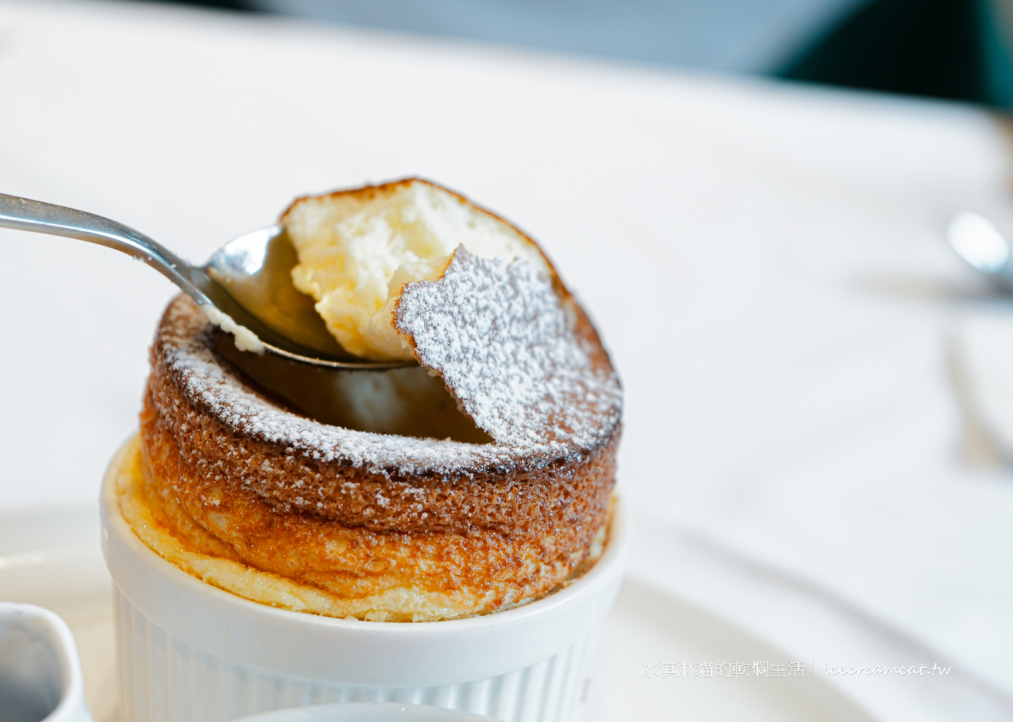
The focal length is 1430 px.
Along the viewing direction, how far away is the soufflé at <388, 439>, in inches?
Answer:
9.3 inches
How far from the camera would you say the spot at <717, 565> is, in inches?
Answer:
13.2 inches
How far back from the lens is the spot at <249, 562>, in inches?
Answer:
9.2 inches
Range to the spot at <322, 398>, in inches?
Answer:
10.1 inches
Find the distance between the spot at <303, 531> and the camera. (in inches)
Answer:
9.1 inches
